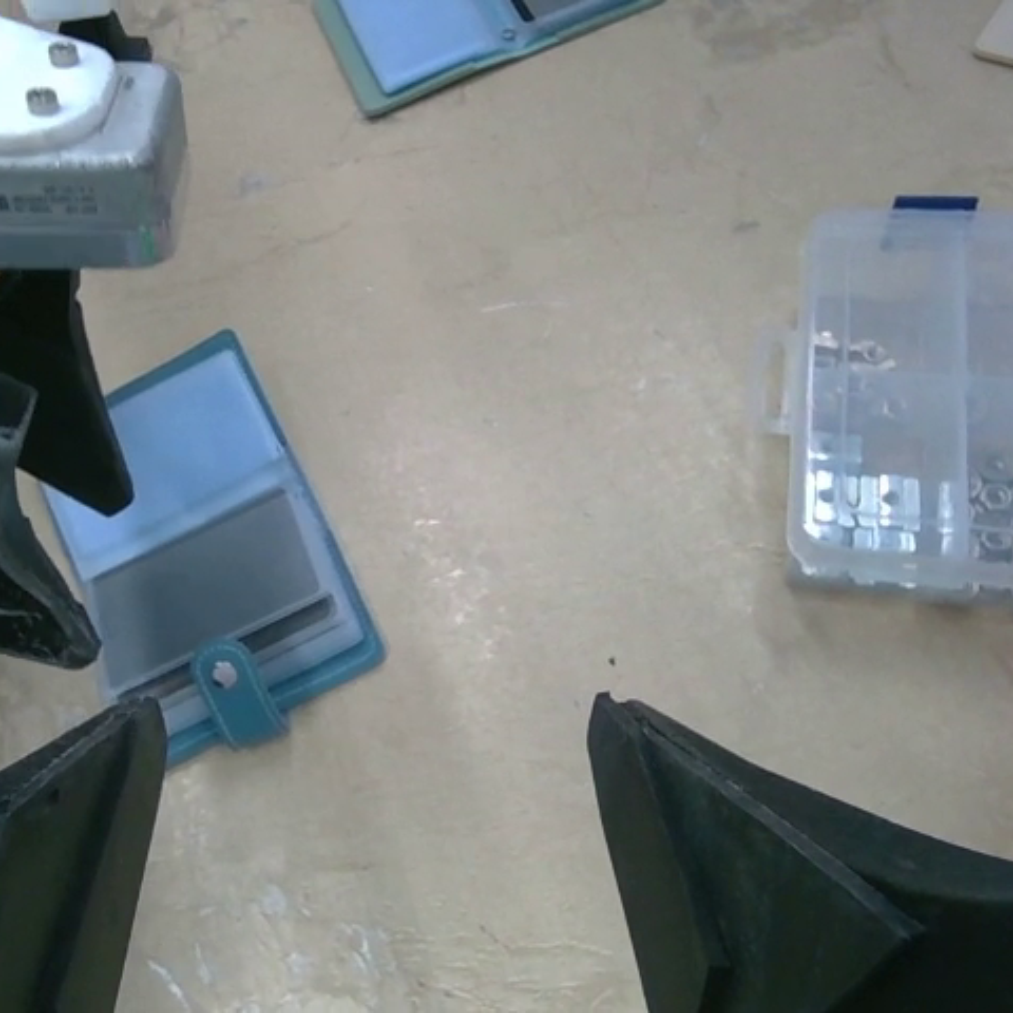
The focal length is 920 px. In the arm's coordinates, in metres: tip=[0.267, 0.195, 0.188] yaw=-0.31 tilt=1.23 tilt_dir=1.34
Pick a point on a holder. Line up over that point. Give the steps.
Holder: pixel (209, 549)
Where the gripper would land: (489, 876)
Offset right in the picture: about -0.099 m
Offset up in the picture: about 0.119 m
Picture right, in the arm's axes = (cos(yaw), sin(yaw)) = (cos(-0.31), sin(-0.31)) = (0.952, -0.305)
Picture up, in the arm's axes = (-sin(yaw), cos(yaw)) = (0.305, 0.952)
Move = offset right * picture right + offset up * picture up = -0.099 * (0.952, -0.305) + 0.119 * (0.305, 0.952) = (-0.058, 0.143) m
Goal = tip + move = (0.267, 0.195) + (-0.058, 0.143) = (0.209, 0.338) m
Distance to move = sqrt((-0.058)^2 + 0.143^2) = 0.154 m
Lined up already (within 0.02 m)? 0.154 >= 0.02, so no
